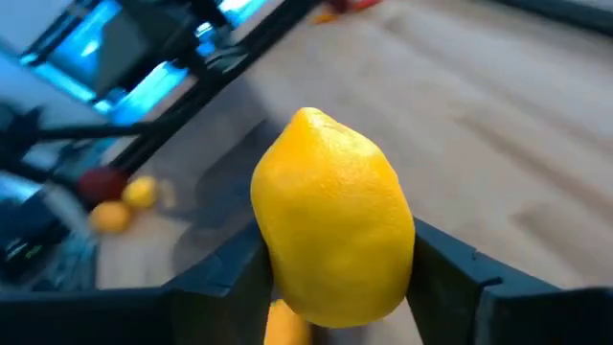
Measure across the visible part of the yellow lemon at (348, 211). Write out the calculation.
Physical span: about 4.0 cm
Edges: (263, 237), (403, 195)
Span in pixels = sqrt((403 - 263)^2 + (237 - 195)^2) = 146 px
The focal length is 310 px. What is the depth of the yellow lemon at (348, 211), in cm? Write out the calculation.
Distance from the camera = focal length * physical span / span in pixels = 310 * 4.0 / 146 = 8.5 cm
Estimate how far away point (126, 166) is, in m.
0.640
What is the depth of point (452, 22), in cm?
40.0
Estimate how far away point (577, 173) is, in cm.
25.4
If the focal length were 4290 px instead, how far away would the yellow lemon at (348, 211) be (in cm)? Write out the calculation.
Distance from the camera = focal length * physical span / span in pixels = 4290 * 4.0 / 146 = 117.5 cm
